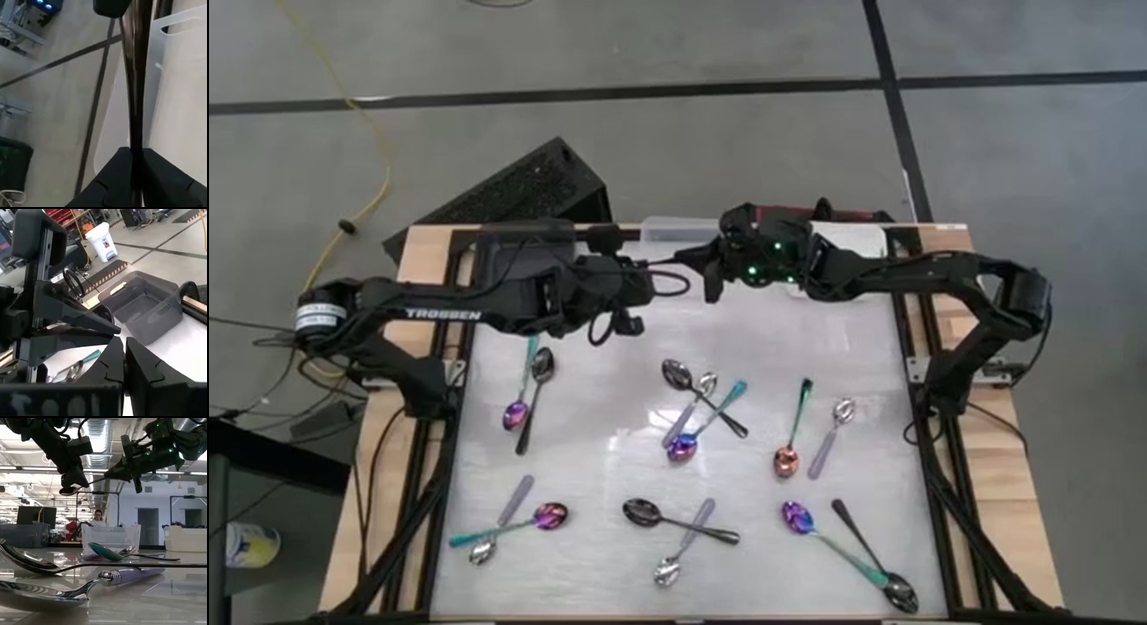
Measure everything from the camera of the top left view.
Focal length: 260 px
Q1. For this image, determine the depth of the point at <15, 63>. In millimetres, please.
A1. about 3982 millimetres

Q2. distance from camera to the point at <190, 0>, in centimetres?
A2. about 38.2 centimetres

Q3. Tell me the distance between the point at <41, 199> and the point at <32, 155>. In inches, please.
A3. about 20.4 inches

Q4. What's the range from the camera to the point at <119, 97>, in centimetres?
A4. about 32.0 centimetres

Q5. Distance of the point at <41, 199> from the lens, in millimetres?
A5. about 2232 millimetres

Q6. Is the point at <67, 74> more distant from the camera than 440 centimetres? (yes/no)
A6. no

